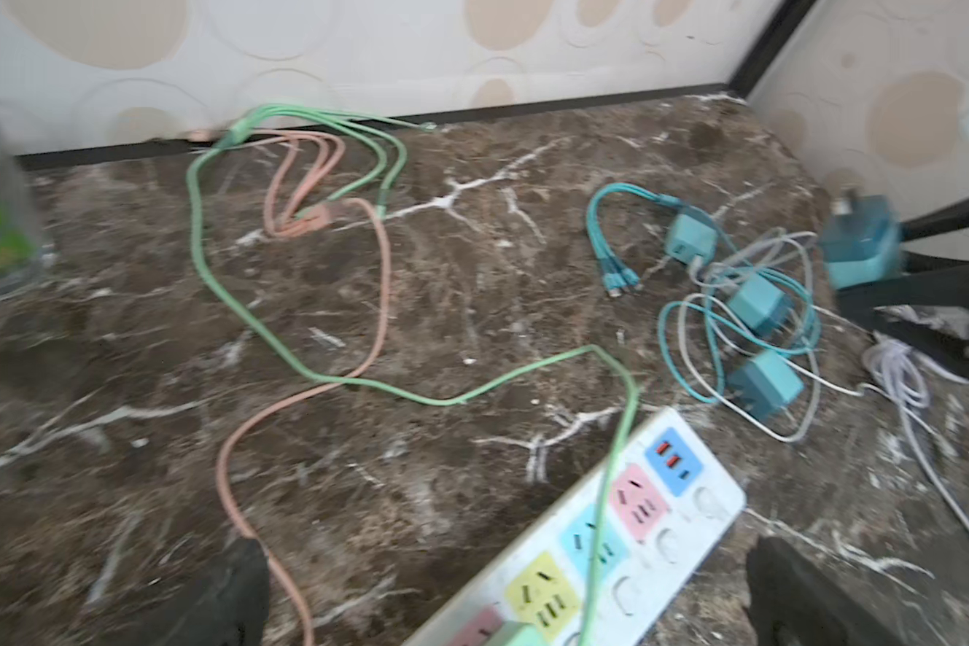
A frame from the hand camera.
**How far would my fingertips travel in a straight line to get to the power strip?
a: 51.2 cm b: 26.5 cm c: 98.9 cm**
b

**Euclidean distance, fingertips → the teal plug at column 764, row 383?
a: 80.8 cm b: 7.8 cm c: 17.1 cm d: 37.1 cm**
d

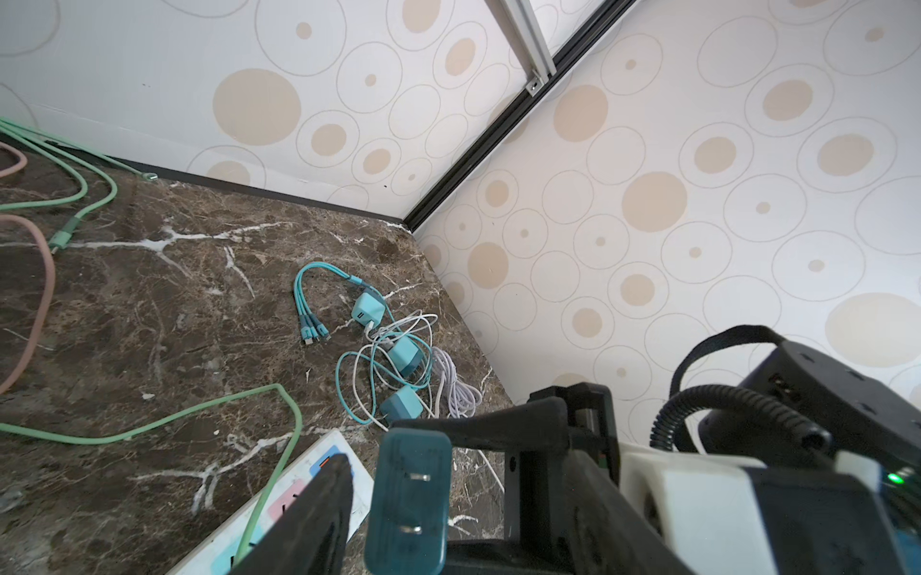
**How far would my fingertips travel in a straight line to get to the power strip?
a: 24.6 cm b: 12.6 cm c: 47.8 cm d: 6.5 cm**
a

